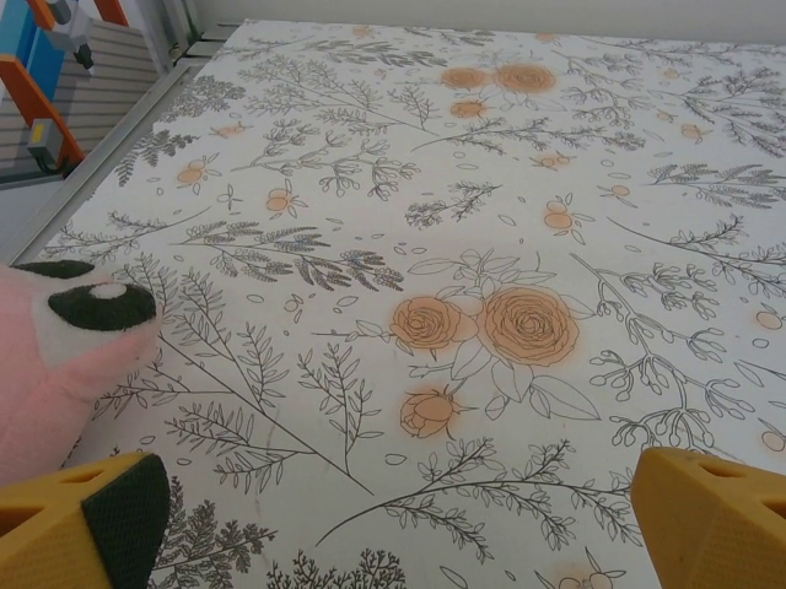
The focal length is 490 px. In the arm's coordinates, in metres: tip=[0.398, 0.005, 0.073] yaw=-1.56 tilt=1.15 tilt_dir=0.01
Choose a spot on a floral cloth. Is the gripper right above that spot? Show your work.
Floral cloth: pixel (459, 269)
Going straight down, the gripper lands at: (400, 555)
Gap right in the picture ≈ 0.029 m
Gap up in the picture ≈ 0.115 m
Picture right, in the arm's axes = (cos(yaw), sin(yaw)) = (cos(-1.56), sin(-1.56)) = (0.011, -1.000)
Picture up, in the arm's axes = (-sin(yaw), cos(yaw)) = (1.000, 0.011)
Move = gap right * picture right + gap up * picture up = 0.029 * (0.011, -1.000) + 0.115 * (1.000, 0.011) = (0.115, -0.028) m
Target = tip + move = (0.398, 0.005) + (0.115, -0.028) = (0.513, -0.023) m
Length of the move = sqrt(0.115^2 + (-0.028)^2) = 0.118 m
Lined up (within 0.02 m)? 0.118 >= 0.02, so no
